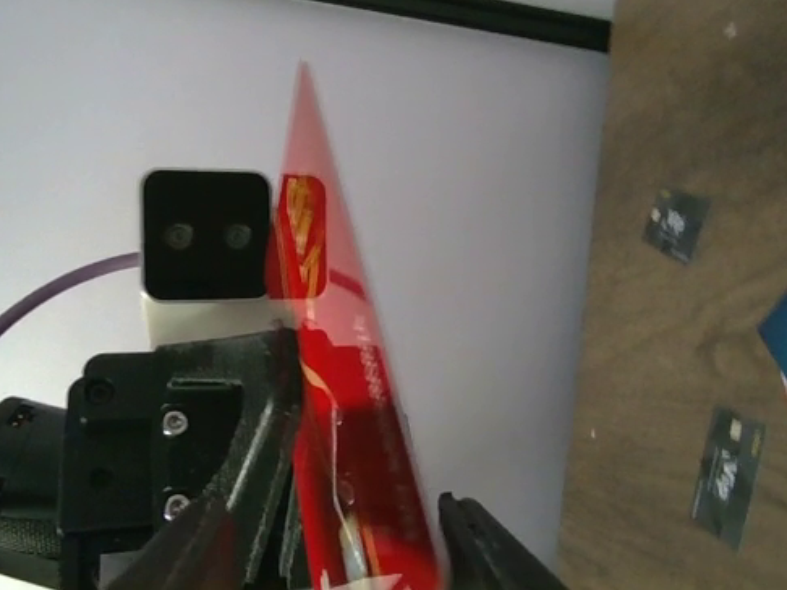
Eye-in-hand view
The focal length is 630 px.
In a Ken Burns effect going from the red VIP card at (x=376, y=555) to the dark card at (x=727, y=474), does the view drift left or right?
right
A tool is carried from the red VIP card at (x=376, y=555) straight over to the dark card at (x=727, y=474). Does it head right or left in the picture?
right
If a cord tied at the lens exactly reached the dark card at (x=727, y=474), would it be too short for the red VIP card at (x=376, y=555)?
no
